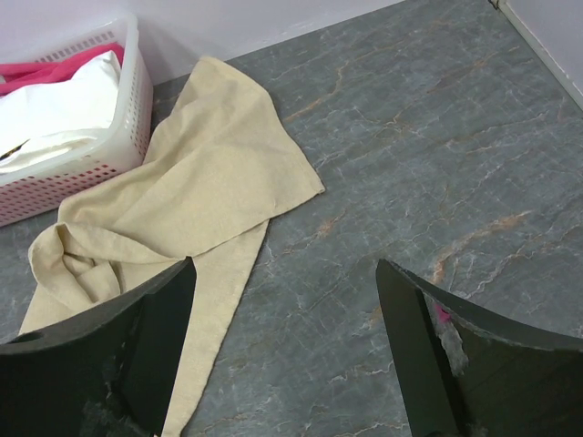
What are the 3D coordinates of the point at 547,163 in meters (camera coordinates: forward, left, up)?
(0.332, -0.243, 0.053)

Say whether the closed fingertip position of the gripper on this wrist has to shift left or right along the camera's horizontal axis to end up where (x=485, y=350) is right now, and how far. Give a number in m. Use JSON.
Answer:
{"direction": "right", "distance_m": 0.040}

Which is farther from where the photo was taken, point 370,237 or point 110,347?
point 370,237

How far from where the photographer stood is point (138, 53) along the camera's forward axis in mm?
444

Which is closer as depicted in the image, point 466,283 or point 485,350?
point 485,350

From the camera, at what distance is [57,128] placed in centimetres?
45.3

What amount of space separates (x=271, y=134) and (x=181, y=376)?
0.288 m

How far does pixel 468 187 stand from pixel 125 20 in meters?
0.491

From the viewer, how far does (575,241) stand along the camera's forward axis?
293 millimetres

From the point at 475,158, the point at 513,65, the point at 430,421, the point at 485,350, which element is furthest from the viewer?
the point at 513,65

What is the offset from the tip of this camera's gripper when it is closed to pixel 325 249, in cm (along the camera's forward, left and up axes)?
(20.1, -3.7, -0.9)

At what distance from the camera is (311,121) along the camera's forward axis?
439 millimetres

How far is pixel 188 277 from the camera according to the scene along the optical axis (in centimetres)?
14.0

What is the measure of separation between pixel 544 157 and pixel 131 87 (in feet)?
1.446

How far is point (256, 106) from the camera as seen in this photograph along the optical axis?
456 mm

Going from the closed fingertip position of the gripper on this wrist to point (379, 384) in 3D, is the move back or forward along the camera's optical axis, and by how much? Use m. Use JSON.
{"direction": "forward", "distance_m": 0.131}

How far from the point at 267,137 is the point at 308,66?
0.429 feet

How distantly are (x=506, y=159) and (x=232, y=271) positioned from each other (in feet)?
0.959

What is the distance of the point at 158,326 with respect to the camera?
4.24 inches

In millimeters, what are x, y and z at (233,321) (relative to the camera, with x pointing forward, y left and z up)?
(340, 54, -98)

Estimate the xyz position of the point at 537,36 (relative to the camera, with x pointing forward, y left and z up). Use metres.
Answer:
(0.414, -0.291, 0.215)

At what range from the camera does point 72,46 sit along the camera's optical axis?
0.515m

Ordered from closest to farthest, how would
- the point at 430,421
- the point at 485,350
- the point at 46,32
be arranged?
1. the point at 485,350
2. the point at 430,421
3. the point at 46,32

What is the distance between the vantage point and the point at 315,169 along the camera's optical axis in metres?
0.400

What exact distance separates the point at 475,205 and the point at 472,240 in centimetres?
3.7

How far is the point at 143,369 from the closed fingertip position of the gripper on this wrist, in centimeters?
6.8

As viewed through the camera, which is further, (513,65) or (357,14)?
(357,14)
